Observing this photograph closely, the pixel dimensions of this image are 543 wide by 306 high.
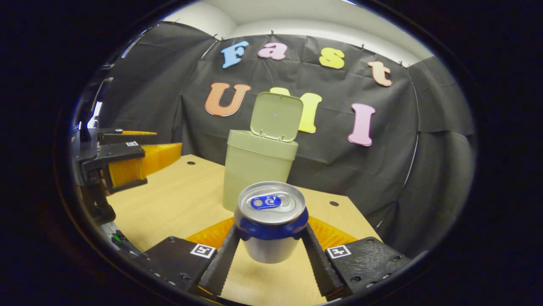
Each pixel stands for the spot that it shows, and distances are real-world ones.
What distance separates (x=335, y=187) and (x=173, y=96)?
4.728 feet

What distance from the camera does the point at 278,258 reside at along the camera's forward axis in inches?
3.98

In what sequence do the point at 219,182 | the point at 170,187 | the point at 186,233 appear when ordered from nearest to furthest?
the point at 186,233 → the point at 170,187 → the point at 219,182

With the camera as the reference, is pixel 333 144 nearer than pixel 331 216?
No

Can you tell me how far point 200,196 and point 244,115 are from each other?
646 mm

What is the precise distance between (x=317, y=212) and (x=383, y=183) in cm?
56.6

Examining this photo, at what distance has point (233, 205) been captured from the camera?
0.432 meters

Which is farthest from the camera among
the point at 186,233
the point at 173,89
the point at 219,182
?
the point at 173,89

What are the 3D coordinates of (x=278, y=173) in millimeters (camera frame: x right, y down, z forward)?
(15, 51, 381)

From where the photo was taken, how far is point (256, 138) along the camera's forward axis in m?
0.360

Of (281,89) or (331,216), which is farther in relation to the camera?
(281,89)

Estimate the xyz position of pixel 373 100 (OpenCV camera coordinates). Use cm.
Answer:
(67.0, -42.8, 63.8)

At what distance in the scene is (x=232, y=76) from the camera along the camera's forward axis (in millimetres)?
840

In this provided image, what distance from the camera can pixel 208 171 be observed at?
2.402 feet

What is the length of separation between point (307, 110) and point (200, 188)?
2.582ft

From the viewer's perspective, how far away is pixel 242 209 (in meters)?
0.092

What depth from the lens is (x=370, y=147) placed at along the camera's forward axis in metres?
0.687

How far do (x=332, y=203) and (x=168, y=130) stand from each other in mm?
1314

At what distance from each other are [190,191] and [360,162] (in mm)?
944

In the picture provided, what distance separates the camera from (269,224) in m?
0.082

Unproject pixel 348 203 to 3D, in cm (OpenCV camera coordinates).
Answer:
(44.6, 31.3, 66.9)

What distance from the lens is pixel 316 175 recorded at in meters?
0.828
